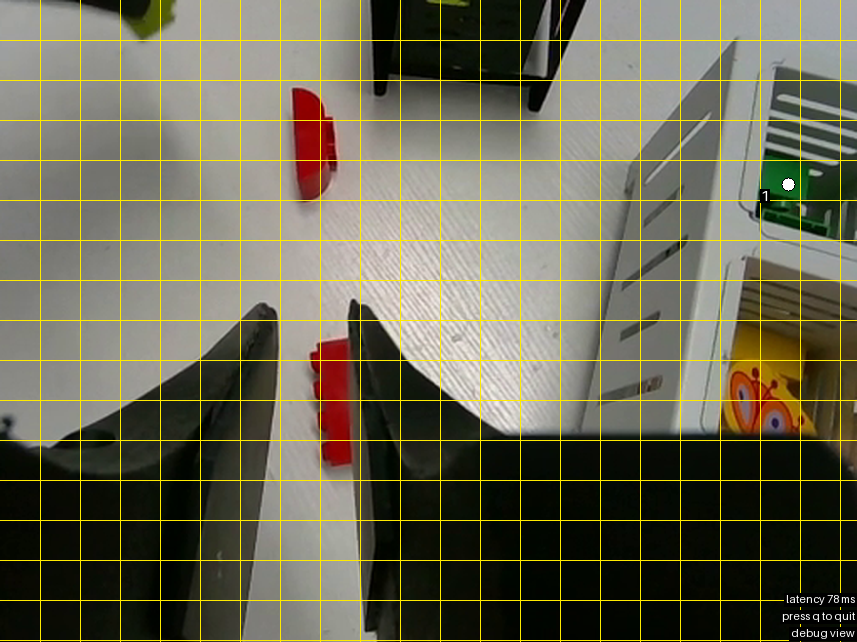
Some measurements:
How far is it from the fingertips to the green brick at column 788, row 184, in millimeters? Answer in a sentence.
That's about 282 millimetres.

